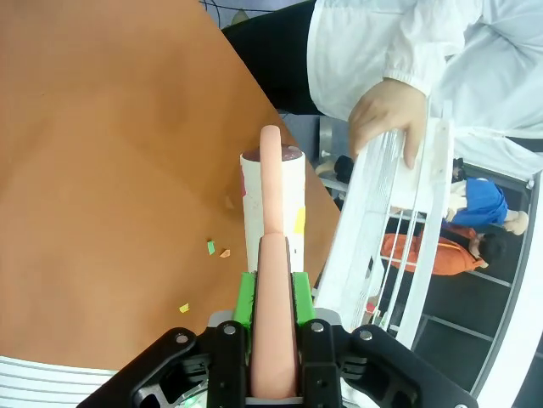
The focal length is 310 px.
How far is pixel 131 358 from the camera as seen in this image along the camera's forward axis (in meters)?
0.47

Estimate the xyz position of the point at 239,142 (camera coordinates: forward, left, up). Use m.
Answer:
(0.562, 0.057, 0.123)

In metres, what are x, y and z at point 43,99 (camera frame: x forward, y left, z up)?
(0.267, 0.258, 0.124)

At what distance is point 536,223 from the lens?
355.9 centimetres

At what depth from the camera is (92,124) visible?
0.33 metres

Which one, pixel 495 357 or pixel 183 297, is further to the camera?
pixel 495 357

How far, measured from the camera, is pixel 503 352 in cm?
323.3

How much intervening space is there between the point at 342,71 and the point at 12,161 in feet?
1.92

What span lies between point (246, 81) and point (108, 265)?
0.39m

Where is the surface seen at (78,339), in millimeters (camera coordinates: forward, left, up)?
(379, 295, -200)

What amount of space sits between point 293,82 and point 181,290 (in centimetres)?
50.5

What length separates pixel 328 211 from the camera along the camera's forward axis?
0.98 meters

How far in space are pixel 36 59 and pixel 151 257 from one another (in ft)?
1.12

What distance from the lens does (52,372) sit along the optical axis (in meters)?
0.41

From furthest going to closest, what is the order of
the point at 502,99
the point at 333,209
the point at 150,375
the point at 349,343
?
the point at 333,209, the point at 502,99, the point at 349,343, the point at 150,375

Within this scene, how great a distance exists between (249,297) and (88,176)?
1.062ft

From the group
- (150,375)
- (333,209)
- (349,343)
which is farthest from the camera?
(333,209)

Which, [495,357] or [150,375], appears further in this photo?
[495,357]

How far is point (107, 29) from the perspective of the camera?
11.74 inches

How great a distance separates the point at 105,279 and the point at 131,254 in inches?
2.19

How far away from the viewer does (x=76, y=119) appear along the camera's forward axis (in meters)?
0.31

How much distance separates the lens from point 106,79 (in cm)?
32.5

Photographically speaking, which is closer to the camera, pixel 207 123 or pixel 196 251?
pixel 207 123
